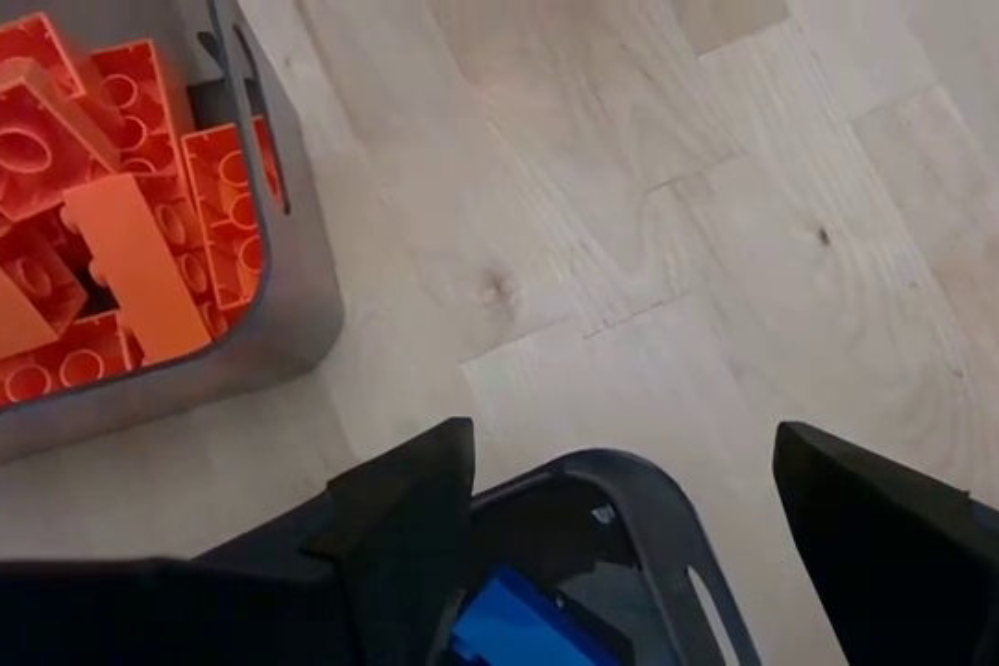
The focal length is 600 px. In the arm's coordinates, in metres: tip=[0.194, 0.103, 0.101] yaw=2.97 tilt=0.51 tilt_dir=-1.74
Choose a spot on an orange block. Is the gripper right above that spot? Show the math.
Orange block: at (106, 213)
Spot straight below the gripper: (607, 434)
Error right in the image ~ -0.142 m
Error up in the image ~ 0.061 m
Image right, in the arm's axes = (cos(yaw), sin(yaw)) = (cos(2.97), sin(2.97)) = (-0.985, 0.171)
Image up, in the arm's axes = (-sin(yaw), cos(yaw)) = (-0.171, -0.985)
Move = error right * image right + error up * image up = -0.142 * (-0.985, 0.171) + 0.061 * (-0.171, -0.985) = (0.129, -0.084) m
Goal = tip + move = (0.194, 0.103) + (0.129, -0.084) = (0.323, 0.019) m
Length of the move = sqrt(0.129**2 + (-0.084)**2) = 0.154 m
Lined up (within 0.02 m)? 0.154 >= 0.02, so no
